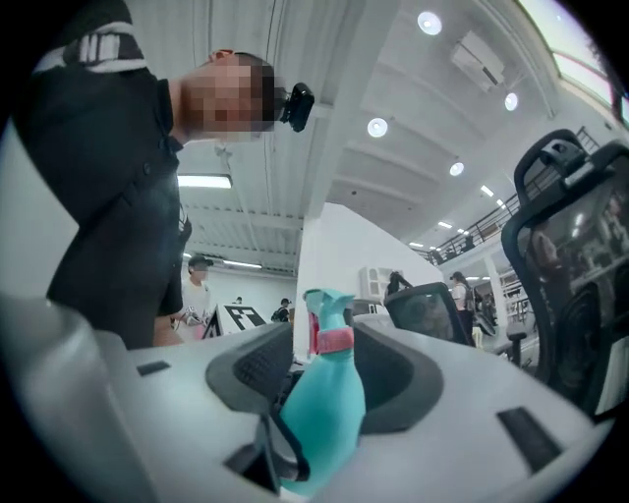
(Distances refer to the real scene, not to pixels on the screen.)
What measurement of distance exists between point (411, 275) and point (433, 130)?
12.778 feet

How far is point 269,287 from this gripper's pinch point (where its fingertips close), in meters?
4.83

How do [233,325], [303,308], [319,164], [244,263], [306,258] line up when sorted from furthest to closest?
[244,263] → [306,258] → [303,308] → [319,164] → [233,325]

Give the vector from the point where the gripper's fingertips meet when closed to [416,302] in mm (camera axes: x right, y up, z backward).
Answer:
(424, -177, -465)

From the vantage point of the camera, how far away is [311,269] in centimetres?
196.7

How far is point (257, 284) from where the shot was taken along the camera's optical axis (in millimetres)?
4467

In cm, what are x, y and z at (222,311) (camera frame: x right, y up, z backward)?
(-11.1, -7.0, -14.1)

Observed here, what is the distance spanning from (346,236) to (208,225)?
10.496 ft

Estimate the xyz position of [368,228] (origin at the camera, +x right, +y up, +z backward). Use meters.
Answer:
(1.142, 0.532, -3.534)

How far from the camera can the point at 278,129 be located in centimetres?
131.2

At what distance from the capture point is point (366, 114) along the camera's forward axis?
253.9 cm

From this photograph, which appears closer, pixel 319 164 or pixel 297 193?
pixel 319 164

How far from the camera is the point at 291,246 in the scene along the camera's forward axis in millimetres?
3802

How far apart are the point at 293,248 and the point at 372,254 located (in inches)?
79.68

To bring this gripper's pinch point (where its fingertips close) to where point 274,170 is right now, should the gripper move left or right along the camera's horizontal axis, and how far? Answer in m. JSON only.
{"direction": "left", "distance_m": 0.625}

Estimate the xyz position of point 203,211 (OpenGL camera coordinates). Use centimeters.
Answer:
(-234.1, 76.4, -245.1)

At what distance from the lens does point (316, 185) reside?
172.0 cm

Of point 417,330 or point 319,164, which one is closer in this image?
point 417,330

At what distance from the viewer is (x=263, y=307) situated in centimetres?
418.7

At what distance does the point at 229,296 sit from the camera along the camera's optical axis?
162.10 inches

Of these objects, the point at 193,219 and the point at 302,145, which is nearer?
the point at 302,145

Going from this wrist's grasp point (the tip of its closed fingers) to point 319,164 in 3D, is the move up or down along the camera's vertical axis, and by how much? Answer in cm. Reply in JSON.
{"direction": "up", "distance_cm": 97.0}

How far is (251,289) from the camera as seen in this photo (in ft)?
14.30

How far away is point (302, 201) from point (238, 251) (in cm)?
279.0

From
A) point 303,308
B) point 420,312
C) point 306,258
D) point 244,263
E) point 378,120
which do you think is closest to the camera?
point 420,312

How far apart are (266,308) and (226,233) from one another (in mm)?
2475

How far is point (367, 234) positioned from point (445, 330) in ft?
10.26
